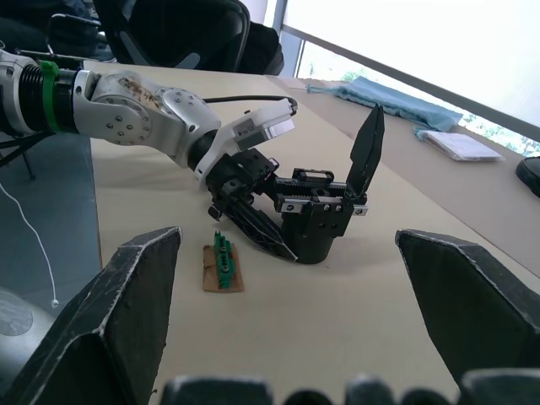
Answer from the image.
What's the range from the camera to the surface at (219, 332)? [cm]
Approximately 20.7 cm.
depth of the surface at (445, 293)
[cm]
8.0 cm or so.
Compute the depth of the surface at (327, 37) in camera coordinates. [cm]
Maybe 121.5 cm.
